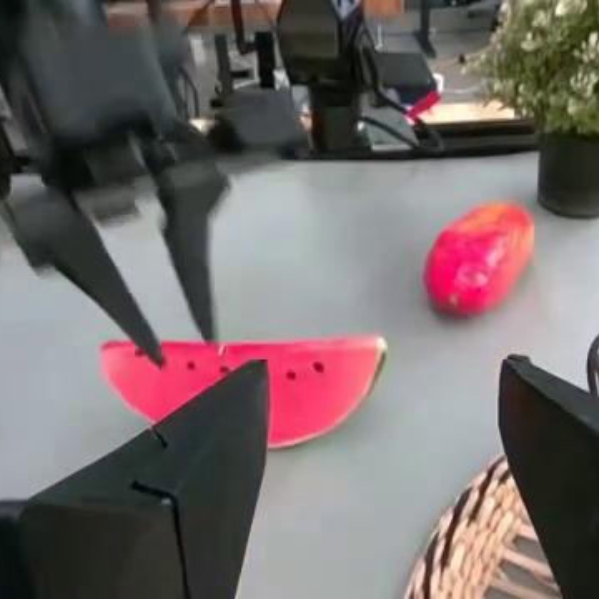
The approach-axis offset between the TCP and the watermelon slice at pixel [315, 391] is 14.7 cm.
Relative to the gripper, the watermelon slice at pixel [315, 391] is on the left.
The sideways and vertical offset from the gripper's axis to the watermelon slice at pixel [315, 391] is 2.6 cm to the left and 8.9 cm down.
